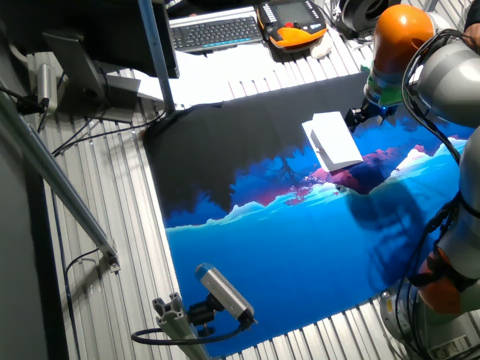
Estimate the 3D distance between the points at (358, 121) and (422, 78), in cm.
39.3
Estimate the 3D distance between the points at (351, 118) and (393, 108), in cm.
12.9
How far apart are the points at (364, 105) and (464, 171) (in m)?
0.51
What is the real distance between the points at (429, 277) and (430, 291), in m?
0.03
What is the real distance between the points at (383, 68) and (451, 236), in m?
0.41
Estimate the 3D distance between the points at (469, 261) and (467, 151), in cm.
25.9
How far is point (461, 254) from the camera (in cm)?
90.2
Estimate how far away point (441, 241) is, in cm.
95.5
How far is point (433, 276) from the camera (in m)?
0.95
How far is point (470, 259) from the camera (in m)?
0.89
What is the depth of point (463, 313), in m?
0.97
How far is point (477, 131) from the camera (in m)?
0.75
